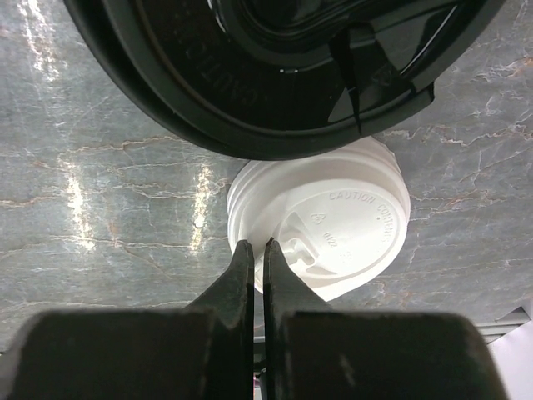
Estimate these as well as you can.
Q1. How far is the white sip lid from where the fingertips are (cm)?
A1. 3.9 cm

